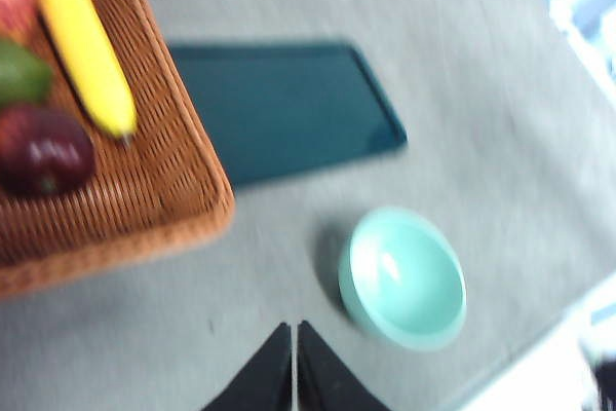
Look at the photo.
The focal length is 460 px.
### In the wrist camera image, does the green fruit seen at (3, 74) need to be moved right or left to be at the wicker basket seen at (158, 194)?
right

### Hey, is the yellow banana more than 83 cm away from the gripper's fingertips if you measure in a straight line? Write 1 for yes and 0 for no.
0

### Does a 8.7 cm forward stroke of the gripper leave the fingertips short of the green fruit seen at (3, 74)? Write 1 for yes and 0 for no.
1

